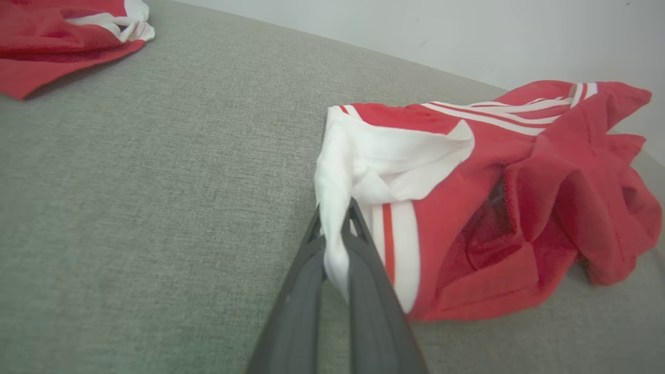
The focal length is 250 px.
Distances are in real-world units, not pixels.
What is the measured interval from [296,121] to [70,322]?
16.2cm

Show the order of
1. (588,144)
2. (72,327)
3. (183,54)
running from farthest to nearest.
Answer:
(183,54)
(588,144)
(72,327)

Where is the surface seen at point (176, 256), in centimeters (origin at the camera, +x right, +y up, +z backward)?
(-7.4, -2.7, -11.6)

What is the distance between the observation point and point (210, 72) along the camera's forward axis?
0.203 m

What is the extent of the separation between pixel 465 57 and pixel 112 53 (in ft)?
2.080

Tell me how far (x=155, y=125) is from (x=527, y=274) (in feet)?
0.764

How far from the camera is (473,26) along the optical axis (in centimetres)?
51.3

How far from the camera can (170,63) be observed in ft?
0.654

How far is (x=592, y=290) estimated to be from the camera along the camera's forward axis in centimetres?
16.3

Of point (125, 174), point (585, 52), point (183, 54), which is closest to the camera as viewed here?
point (125, 174)

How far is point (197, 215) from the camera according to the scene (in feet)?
0.423

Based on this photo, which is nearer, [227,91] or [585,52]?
[227,91]

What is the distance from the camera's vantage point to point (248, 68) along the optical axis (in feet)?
0.722

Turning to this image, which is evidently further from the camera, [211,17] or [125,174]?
[211,17]

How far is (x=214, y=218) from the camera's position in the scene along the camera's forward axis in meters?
0.130

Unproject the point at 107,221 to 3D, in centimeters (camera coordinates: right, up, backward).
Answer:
(-10.9, -1.1, -11.6)

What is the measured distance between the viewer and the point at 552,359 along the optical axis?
12.8cm

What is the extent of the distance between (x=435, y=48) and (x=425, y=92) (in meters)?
0.356

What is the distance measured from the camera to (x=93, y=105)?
15.4 cm

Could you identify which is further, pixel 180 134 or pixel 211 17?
pixel 211 17

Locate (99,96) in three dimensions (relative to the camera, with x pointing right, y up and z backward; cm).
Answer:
(-15.5, 6.8, -15.9)

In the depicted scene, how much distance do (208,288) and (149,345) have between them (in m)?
0.029

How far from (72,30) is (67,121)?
0.073 m
